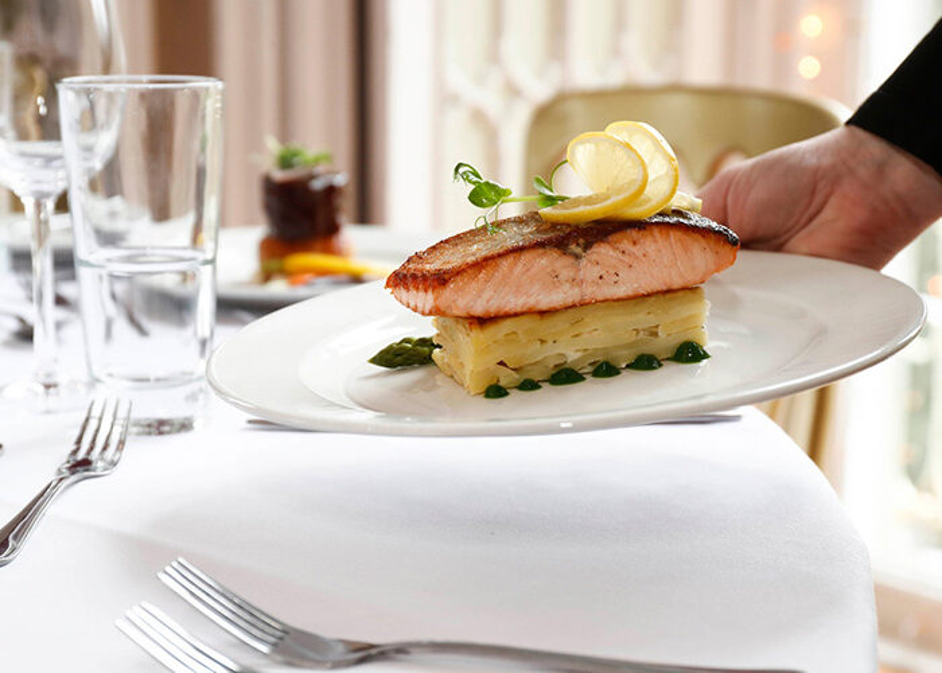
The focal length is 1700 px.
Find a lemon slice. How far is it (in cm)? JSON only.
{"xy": [600, 178], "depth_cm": 68.6}
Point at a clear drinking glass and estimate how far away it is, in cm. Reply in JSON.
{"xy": [147, 234], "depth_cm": 67.6}
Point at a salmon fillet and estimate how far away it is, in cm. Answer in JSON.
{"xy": [561, 264], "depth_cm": 66.3}
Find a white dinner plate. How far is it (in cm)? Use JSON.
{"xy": [747, 358], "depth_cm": 66.1}
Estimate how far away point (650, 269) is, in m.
0.68
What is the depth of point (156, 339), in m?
0.67
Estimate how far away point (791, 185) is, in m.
0.85
